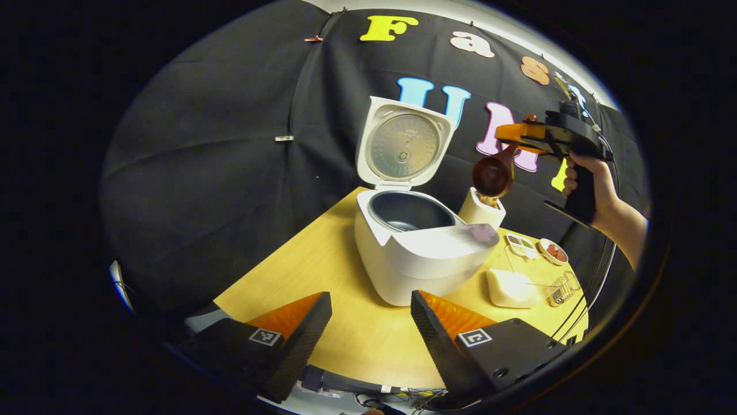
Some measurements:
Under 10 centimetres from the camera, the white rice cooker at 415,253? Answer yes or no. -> no
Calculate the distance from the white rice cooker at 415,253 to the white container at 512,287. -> 34.9 centimetres
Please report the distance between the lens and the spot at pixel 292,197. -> 91.3 centimetres
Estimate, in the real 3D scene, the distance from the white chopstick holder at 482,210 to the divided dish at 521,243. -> 33.9 centimetres
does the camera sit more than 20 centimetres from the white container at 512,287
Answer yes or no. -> yes
